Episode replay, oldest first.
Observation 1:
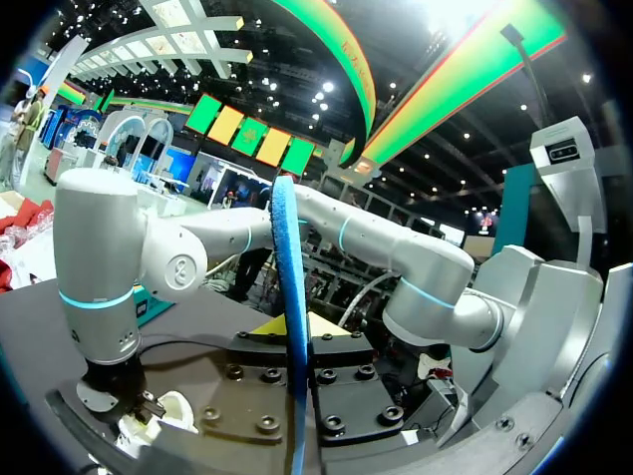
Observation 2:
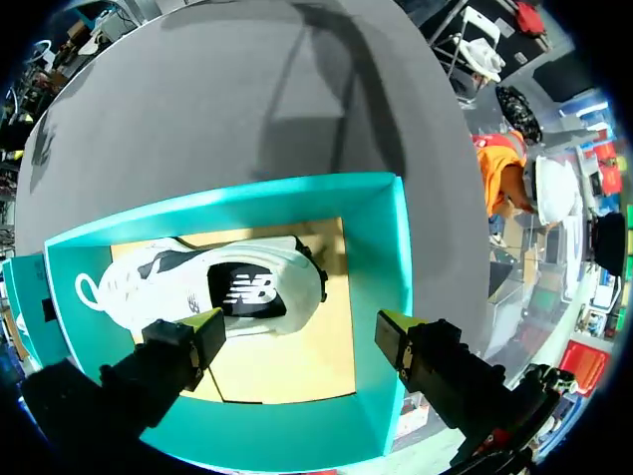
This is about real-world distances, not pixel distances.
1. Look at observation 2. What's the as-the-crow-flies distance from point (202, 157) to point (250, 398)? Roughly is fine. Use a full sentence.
The actual distance between point (202, 157) and point (250, 398) is close to 1 foot.
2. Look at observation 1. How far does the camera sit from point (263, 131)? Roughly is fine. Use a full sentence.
From where the picture was taken, point (263, 131) is about 22 feet away.
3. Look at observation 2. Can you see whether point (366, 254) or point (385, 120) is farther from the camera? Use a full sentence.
Looking at point (366, 254) and point (385, 120), the one further back is point (385, 120).
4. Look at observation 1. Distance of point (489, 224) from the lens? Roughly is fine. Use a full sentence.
Point (489, 224) lies at roughly 18 feet from the camera.
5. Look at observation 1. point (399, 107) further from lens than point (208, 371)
Yes.
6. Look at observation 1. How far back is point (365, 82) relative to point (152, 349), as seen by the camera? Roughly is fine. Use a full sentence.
Depth-wise, point (365, 82) exceeds point (152, 349) by 11 feet.
